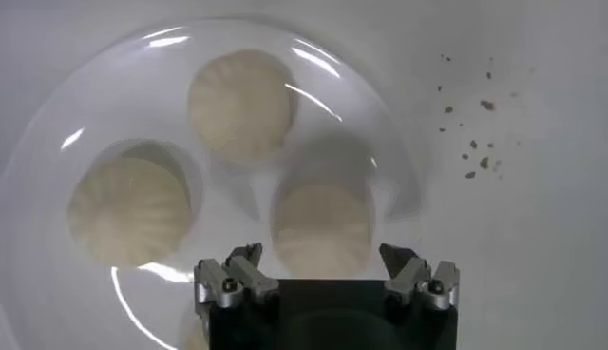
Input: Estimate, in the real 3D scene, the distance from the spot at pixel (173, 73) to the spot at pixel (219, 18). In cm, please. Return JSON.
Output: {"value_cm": 6.5}
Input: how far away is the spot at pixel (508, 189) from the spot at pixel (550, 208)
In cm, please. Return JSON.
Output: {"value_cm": 4.7}
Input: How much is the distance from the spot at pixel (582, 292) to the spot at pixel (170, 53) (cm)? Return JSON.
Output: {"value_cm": 42.8}
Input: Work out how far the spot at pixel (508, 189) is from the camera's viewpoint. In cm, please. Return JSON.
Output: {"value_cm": 29.2}
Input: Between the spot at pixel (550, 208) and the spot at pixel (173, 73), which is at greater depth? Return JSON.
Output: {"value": "spot at pixel (550, 208)"}
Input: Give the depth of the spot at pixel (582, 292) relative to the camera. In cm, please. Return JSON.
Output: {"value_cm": 29.4}
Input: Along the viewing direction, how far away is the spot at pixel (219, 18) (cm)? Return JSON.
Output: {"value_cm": 26.7}
